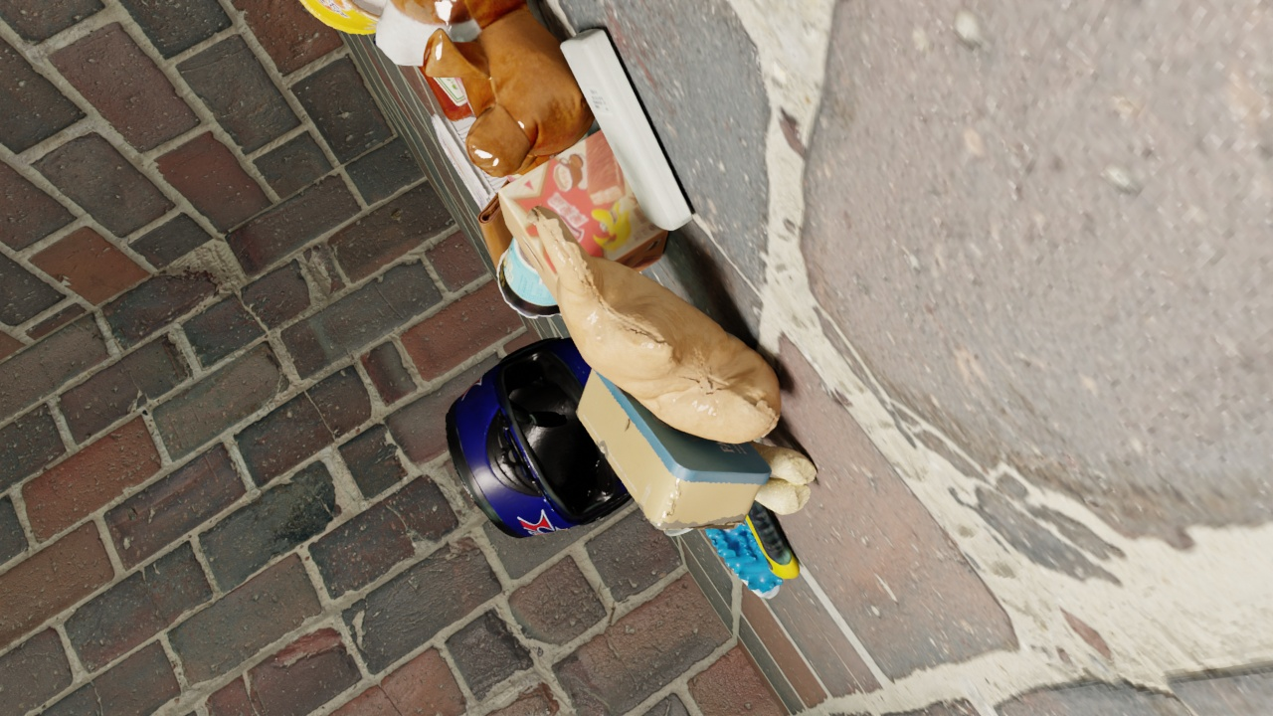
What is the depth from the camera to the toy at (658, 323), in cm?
61.5
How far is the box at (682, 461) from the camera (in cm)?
69.7
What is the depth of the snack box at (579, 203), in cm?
70.1
